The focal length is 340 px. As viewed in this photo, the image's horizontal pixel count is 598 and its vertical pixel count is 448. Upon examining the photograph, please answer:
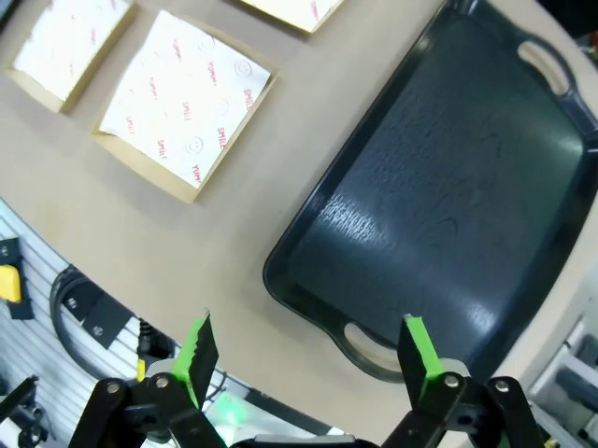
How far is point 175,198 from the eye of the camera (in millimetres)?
307

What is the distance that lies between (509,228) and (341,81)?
23.5 centimetres

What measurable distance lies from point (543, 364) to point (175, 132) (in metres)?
0.535

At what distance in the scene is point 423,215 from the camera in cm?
31.5

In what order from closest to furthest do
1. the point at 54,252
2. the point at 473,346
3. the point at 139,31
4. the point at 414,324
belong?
the point at 414,324
the point at 139,31
the point at 473,346
the point at 54,252

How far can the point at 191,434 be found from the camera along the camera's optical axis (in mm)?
70

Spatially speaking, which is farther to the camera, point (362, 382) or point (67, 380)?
point (67, 380)

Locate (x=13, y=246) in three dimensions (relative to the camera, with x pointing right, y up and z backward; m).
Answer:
(-0.503, -0.026, -0.434)

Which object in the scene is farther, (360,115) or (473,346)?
(473,346)

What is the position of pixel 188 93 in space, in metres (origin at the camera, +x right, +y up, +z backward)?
(-0.110, 0.132, -0.293)

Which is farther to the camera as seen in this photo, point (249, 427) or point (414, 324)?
point (249, 427)

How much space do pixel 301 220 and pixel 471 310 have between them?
0.690 ft

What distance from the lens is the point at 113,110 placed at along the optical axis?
0.279 meters

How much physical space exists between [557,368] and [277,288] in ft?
1.390

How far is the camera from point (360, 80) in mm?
300

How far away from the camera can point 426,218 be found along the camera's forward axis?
12.45 inches

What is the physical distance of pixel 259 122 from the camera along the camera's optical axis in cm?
30.1

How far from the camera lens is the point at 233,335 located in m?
0.326

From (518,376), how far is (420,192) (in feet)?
0.955

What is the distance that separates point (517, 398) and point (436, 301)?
26.5cm

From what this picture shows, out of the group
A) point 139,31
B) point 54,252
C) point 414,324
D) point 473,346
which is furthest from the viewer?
point 54,252

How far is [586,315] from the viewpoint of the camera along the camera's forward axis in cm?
35.6

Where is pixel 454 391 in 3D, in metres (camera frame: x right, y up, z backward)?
(0.043, -0.045, -0.082)
